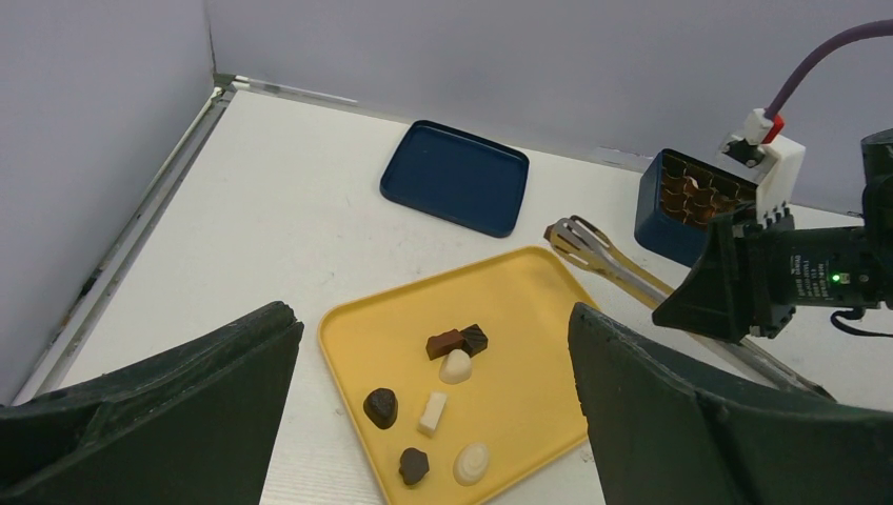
Only counting the approach direction, the yellow tray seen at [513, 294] is forward of the fingertip plane by 22 cm.
Horizontally, the yellow tray is offset from the gripper to the right.
